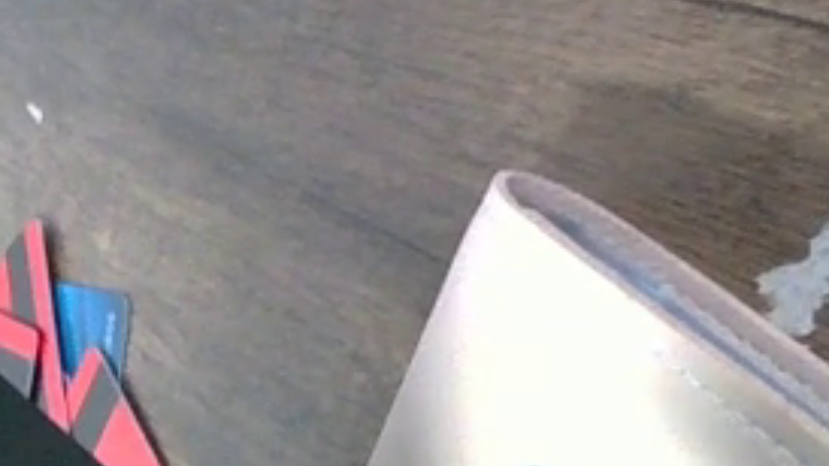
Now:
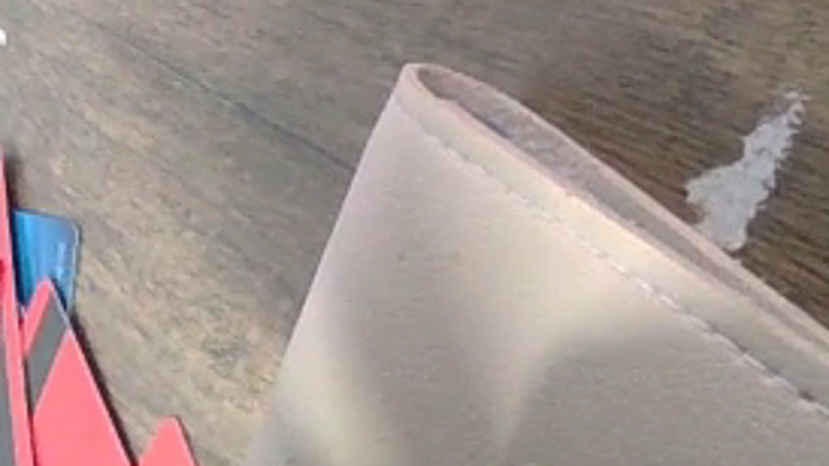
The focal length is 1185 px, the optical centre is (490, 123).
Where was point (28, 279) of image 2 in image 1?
[73, 349]
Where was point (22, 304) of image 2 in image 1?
[67, 372]
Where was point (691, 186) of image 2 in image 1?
[762, 279]
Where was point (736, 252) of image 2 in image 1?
[804, 338]
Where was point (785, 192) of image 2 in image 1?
out of view
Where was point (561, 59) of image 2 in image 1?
[635, 165]
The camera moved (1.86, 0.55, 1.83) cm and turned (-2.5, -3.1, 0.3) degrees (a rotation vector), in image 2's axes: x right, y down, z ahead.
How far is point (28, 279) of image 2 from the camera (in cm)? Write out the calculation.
In image 1: (73, 349)
Lens distortion: small
Without the rotation = (73, 349) rotated by (2.5, 3.1, -0.3) degrees = (148, 294)
Parallax in x = 148 - 28 = 120 px
Pixels from centre = 148 - 490 = -342 px
Depth = (focal length × move right - pixels from centre × move ahead) / parallax = (1185 × 1.86 - (-342) × 1.83) / 120 = (2204.1 - (-625.86)) / 120 = 2829.96 / 120 = 23.6 cm
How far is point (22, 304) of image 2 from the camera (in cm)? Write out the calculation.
In image 1: (67, 372)
Lens distortion: small
Without the rotation = (67, 372) rotated by (2.5, 3.1, -0.3) degrees = (142, 317)
Parallax in x = 142 - 22 = 120 px
Pixels from centre = 142 - 490 = -348 px
Depth = (focal length × move right - pixels from centre × move ahead) / parallax = (1185 × 1.86 - (-348) × 1.83) / 120 = (2204.1 - (-636.84)) / 120 = 2840.94 / 120 = 23.7 cm
